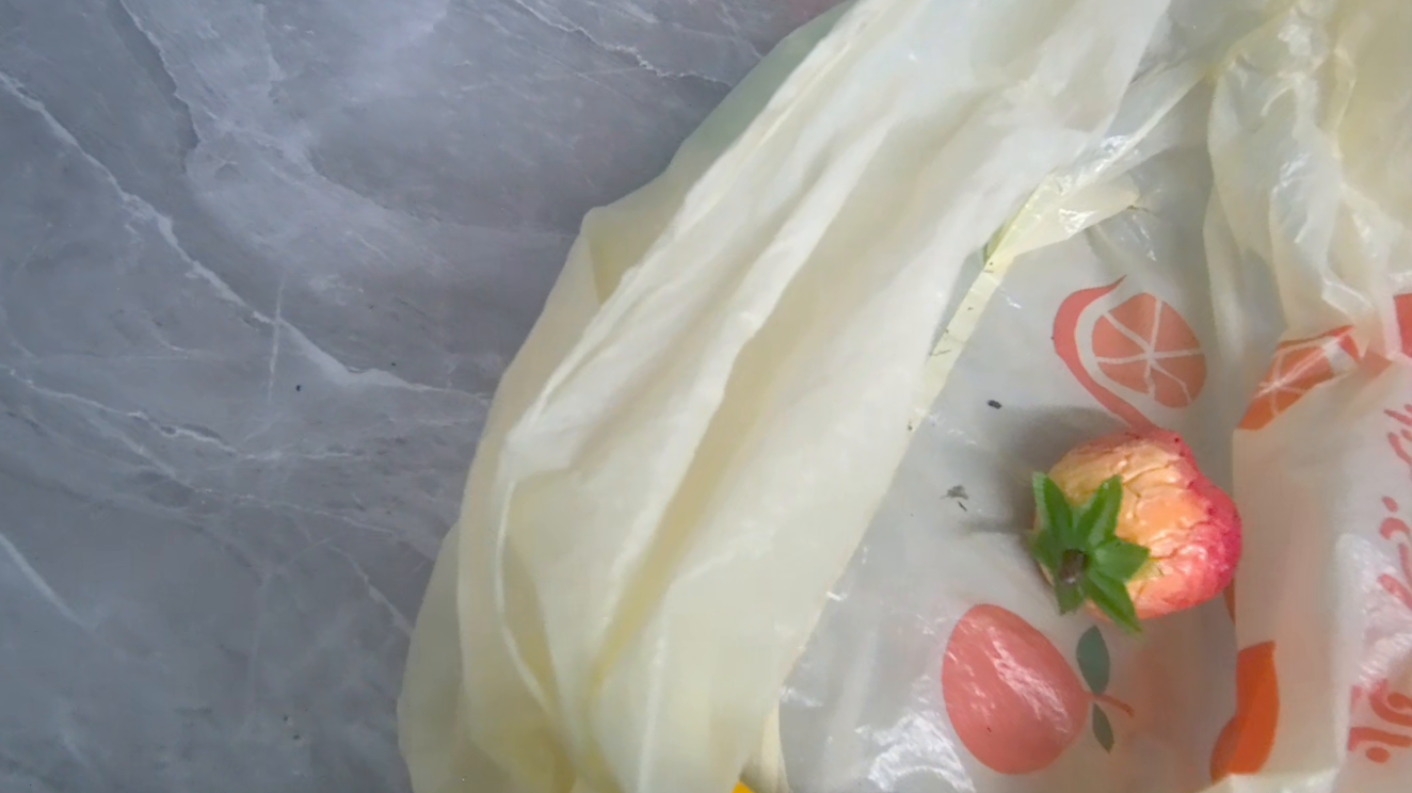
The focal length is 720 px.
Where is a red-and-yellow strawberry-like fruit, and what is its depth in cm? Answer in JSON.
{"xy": [1139, 529], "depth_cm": 20.5}
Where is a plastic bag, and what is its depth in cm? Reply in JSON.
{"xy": [1118, 178], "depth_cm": 26.7}
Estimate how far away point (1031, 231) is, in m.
0.268
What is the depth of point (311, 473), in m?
0.182
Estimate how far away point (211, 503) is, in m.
0.174
